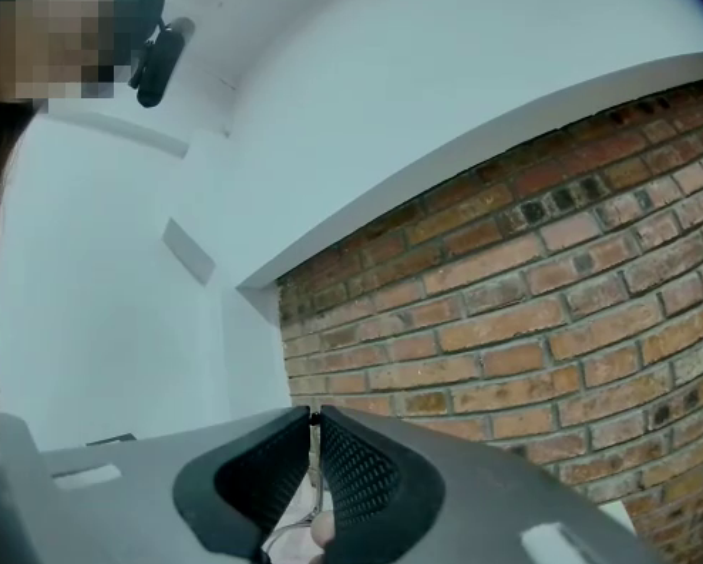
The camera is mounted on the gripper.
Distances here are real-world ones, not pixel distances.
Going straight from point 474,241 to point 495,247 covers 43 millimeters.
Of point 356,356 and point 370,171, the one sitting further away is point 356,356.
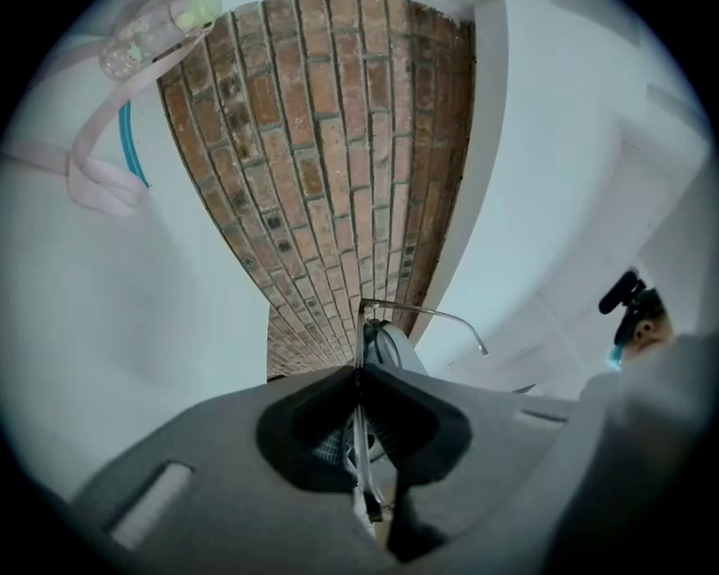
Going straight from point 228,226 to point 407,210 covers 518 millimeters.
Of point 227,365 and point 346,337, the one sitting further away is point 346,337.
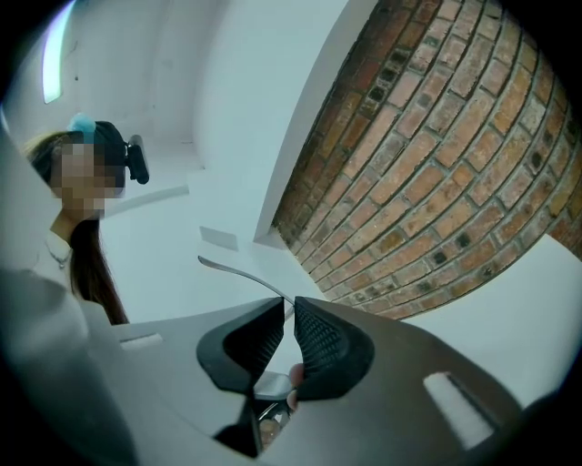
Going straight from point 245,286 to point 386,302 covers 621 millimeters.
Of point 199,252 and point 309,164, the one sitting further away is point 199,252.
